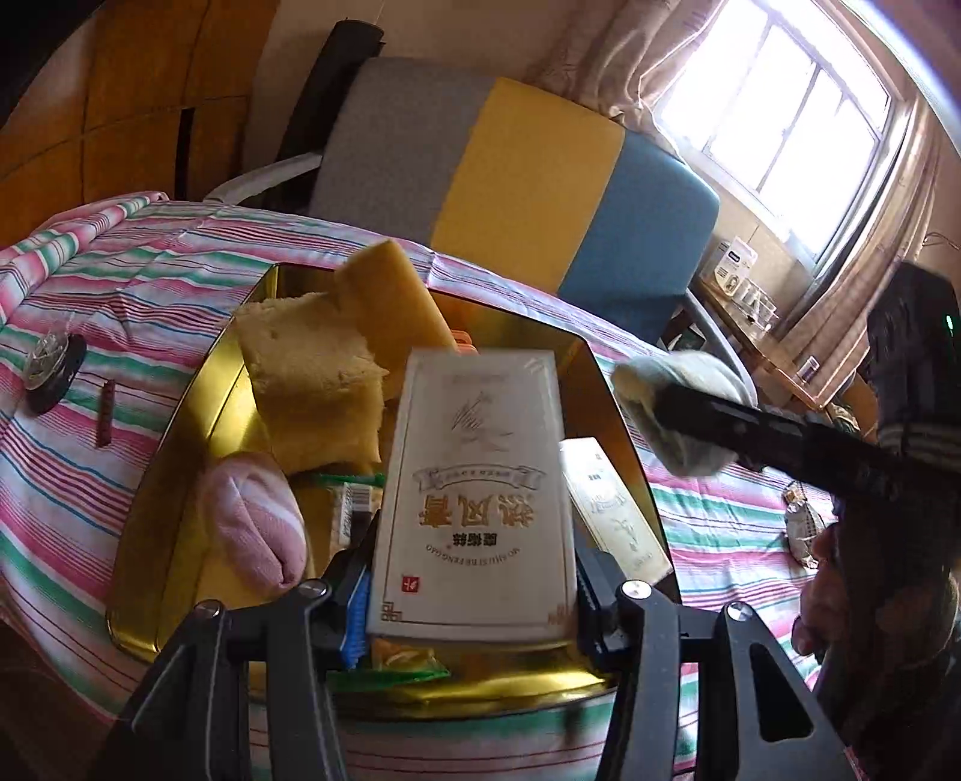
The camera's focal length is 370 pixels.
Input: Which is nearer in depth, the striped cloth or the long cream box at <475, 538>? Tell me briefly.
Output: Looks like the long cream box.
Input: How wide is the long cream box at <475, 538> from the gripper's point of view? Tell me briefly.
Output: 0.048 m wide.
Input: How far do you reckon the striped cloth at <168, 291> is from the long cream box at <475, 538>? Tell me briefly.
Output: Straight line: 0.362 m.
